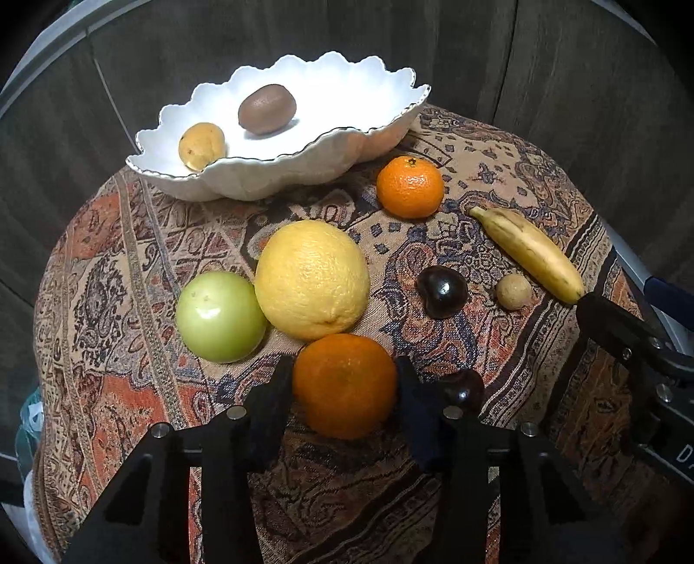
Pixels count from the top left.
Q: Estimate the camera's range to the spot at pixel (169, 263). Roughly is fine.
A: 0.17 meters
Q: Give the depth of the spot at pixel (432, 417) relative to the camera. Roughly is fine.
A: 0.07 meters
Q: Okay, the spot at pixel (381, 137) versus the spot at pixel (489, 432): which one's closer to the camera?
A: the spot at pixel (489, 432)
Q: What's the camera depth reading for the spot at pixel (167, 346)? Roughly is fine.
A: 0.14 meters
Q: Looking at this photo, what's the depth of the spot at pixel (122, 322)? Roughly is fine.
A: 0.15 meters
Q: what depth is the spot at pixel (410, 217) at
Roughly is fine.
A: 0.17 meters
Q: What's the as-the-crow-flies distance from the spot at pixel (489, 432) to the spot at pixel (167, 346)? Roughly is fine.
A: 0.17 meters
